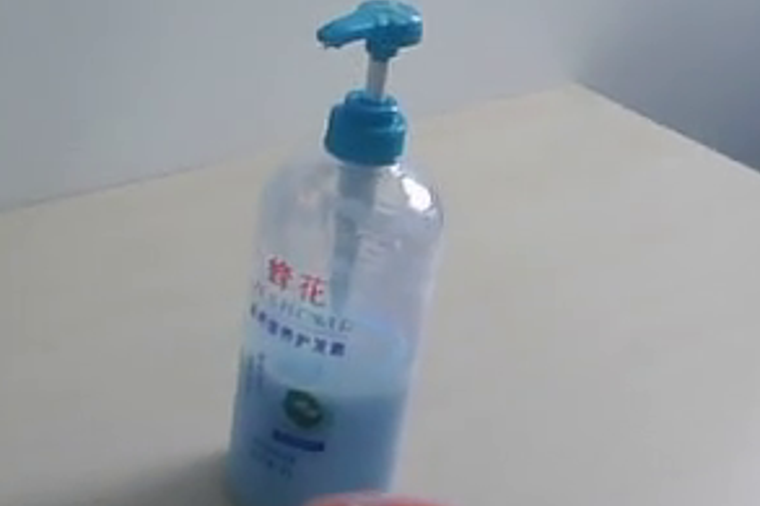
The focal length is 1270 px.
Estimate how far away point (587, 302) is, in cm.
84.7
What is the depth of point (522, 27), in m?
1.11
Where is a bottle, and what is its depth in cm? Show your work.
Location: (348, 221)
Edge pixels: (254, 253), (431, 280)
Size in pixels = sqrt((431 - 254)^2 + (280 - 253)^2) = 179 px
Actual size: about 7.9 cm
Distance from the camera = focal length * actual size / size in pixels = 1270 * 7.9 / 179 = 56.1 cm
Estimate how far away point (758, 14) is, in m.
1.37
